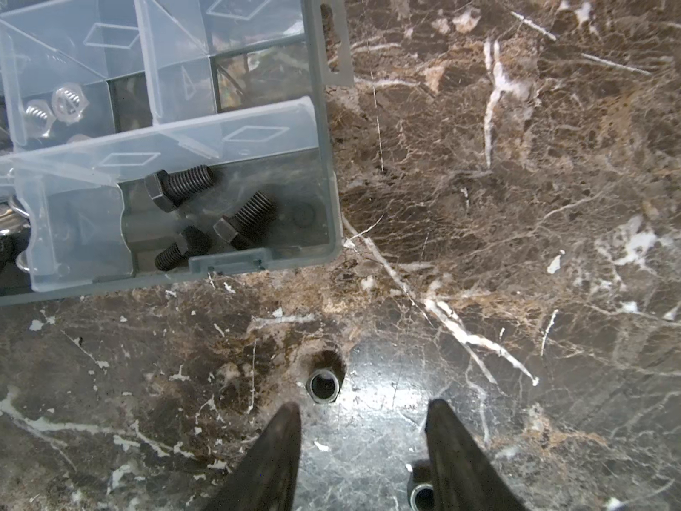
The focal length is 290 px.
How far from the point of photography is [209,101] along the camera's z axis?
0.608 ft

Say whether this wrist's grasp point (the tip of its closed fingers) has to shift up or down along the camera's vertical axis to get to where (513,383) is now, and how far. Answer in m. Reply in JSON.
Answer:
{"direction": "down", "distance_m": 0.023}

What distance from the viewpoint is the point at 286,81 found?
186 millimetres

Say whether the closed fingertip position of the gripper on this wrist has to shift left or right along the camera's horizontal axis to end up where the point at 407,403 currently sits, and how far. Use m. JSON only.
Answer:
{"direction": "right", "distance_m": 0.035}

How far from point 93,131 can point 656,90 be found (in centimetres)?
34.0

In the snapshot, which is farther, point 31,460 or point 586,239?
point 31,460

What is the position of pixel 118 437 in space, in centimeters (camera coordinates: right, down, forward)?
(-15.4, 11.8, 21.4)

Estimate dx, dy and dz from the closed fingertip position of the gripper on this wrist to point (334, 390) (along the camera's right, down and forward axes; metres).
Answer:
(-0.011, 0.027, 0.082)

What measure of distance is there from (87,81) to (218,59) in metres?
0.08

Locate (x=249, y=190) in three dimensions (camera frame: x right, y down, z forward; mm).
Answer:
(-59, -39, 193)

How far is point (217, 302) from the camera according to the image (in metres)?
0.20

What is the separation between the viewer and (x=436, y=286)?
175mm

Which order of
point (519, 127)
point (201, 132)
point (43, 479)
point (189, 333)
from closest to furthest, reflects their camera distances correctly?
point (201, 132)
point (519, 127)
point (189, 333)
point (43, 479)

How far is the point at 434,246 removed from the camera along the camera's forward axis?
17.4 cm

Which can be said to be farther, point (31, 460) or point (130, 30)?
point (31, 460)

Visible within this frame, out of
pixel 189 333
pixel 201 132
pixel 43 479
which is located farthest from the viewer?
pixel 43 479

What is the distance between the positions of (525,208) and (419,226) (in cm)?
6.4

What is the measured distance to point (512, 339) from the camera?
16.8 centimetres

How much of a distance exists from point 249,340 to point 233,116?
12.8cm

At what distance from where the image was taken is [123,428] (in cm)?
21.4

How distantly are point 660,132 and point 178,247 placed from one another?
29.1 cm

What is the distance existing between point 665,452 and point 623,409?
33mm

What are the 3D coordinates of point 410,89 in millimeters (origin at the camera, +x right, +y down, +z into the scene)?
(44, -96, 174)

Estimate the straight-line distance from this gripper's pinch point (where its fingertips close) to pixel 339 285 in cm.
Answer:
9.6

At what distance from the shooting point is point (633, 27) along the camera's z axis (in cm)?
15.2

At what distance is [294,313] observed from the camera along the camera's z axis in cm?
19.1

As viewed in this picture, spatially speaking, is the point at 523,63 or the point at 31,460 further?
the point at 31,460
